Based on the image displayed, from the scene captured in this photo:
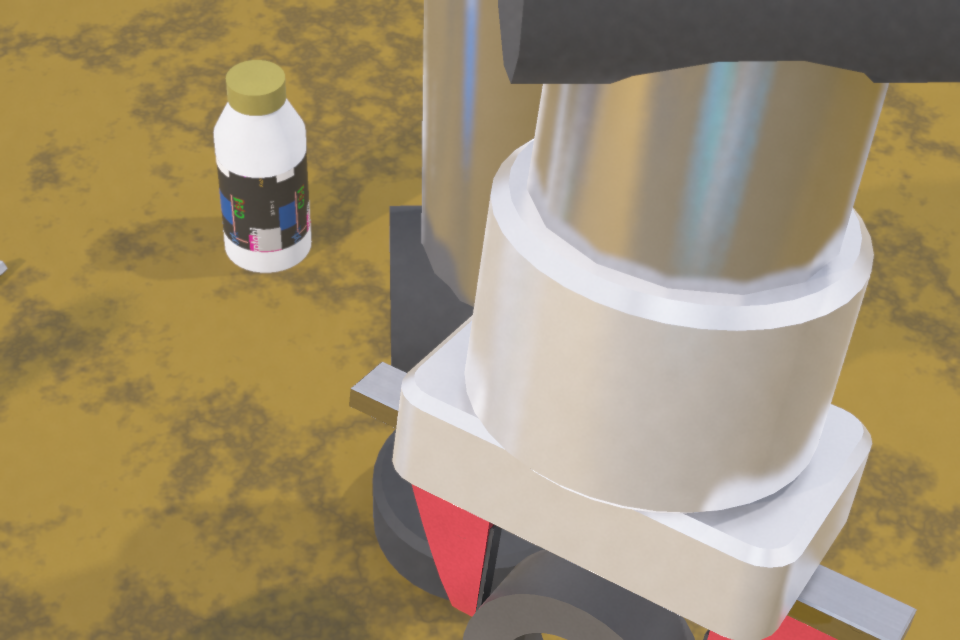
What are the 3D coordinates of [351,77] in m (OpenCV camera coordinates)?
(-0.080, -0.150, 1.053)

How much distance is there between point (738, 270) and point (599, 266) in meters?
0.02

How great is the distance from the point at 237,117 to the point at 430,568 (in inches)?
10.22

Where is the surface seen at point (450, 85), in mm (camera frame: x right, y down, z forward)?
(-10, -82, 592)

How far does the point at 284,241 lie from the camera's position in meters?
0.92

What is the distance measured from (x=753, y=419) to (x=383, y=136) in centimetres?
72.5

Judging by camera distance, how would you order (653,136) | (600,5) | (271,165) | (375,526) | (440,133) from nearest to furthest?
(600,5) → (653,136) → (440,133) → (375,526) → (271,165)

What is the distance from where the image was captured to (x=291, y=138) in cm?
87.7

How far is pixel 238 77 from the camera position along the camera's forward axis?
33.99 inches

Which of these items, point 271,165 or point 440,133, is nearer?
point 440,133

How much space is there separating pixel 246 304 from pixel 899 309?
0.35 meters

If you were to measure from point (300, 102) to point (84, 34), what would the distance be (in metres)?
0.15

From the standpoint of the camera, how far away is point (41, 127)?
101.0 centimetres

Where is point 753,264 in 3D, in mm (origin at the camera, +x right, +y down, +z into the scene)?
(47, -10, 294)

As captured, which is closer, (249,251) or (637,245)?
(637,245)

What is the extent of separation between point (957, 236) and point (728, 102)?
72.8 centimetres

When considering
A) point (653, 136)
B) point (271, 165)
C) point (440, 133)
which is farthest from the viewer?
point (271, 165)

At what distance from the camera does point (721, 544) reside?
0.32 metres

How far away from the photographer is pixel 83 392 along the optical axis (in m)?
0.86

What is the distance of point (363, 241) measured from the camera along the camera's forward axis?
94.8 centimetres

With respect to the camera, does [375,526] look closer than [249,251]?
Yes

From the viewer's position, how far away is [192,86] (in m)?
1.04

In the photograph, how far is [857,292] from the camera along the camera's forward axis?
308 mm
